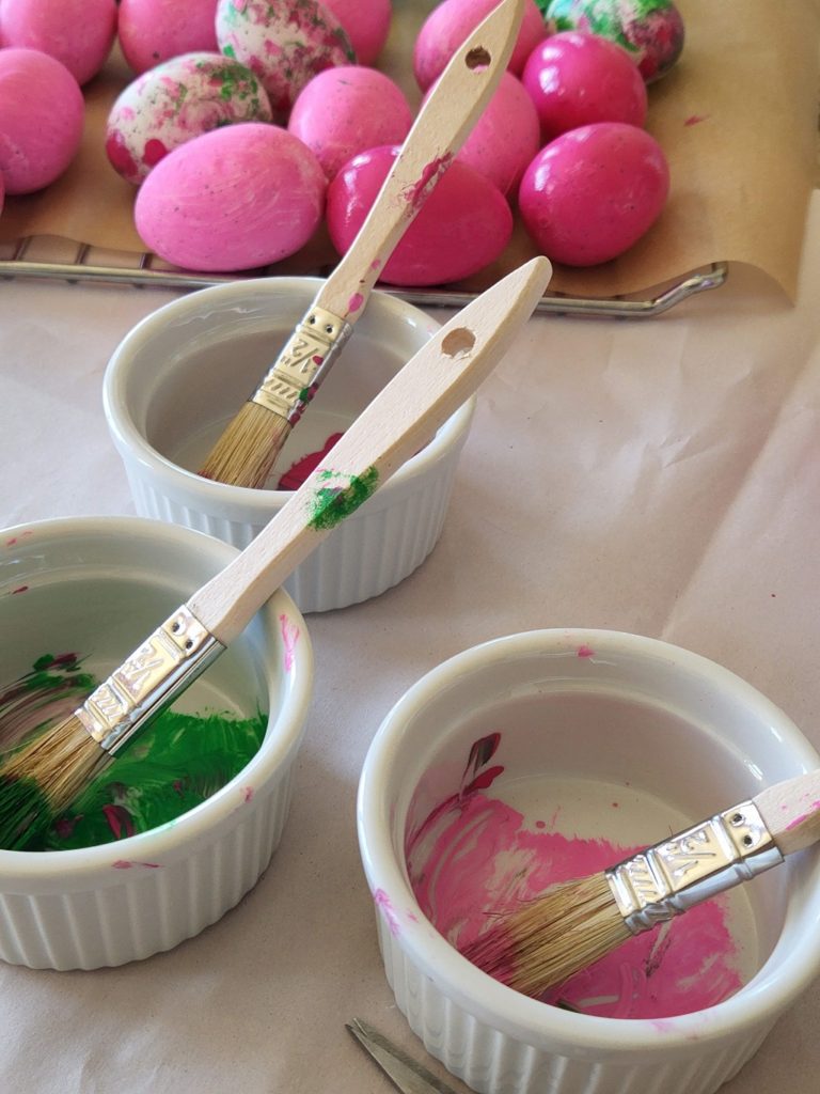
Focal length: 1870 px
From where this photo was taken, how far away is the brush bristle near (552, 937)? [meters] 0.36 m
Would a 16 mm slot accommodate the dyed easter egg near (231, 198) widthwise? no
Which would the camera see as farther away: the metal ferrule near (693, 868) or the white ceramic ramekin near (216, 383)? the white ceramic ramekin
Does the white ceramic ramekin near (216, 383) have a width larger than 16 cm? no
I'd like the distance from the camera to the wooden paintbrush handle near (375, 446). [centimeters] 38 cm
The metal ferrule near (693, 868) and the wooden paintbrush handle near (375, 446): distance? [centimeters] 10 cm
